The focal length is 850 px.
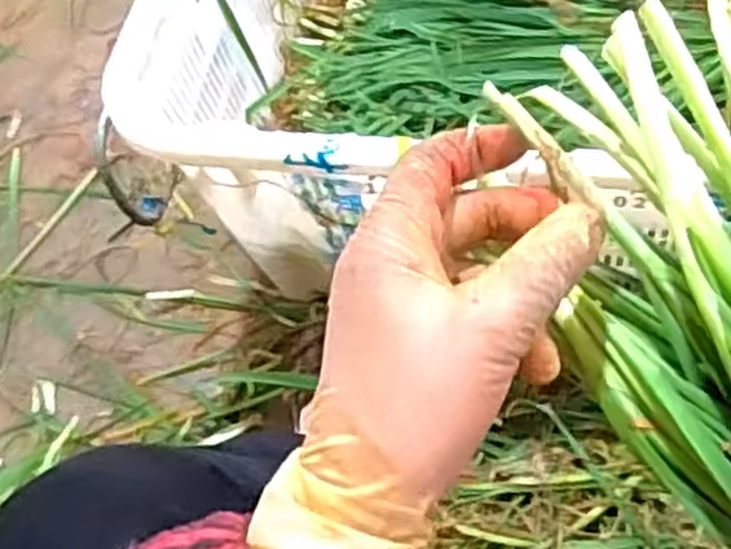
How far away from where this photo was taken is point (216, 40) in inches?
32.66

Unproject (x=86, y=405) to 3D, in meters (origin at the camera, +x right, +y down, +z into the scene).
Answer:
(-0.283, 0.134, 1.003)

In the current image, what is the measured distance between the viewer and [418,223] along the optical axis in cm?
28.2

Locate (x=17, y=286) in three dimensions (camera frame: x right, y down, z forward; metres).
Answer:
(-0.377, 0.008, 1.068)

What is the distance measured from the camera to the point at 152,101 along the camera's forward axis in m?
0.727

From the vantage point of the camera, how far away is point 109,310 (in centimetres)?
104.2

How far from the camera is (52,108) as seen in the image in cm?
125.1

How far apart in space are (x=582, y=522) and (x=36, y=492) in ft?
1.617

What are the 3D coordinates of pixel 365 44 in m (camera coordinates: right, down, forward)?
(0.003, -0.259, 0.954)

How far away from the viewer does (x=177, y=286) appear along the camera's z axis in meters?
1.038

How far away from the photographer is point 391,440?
0.257 metres

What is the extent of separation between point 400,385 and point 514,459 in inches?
24.04

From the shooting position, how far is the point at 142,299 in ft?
3.403

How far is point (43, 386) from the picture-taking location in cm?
101.0
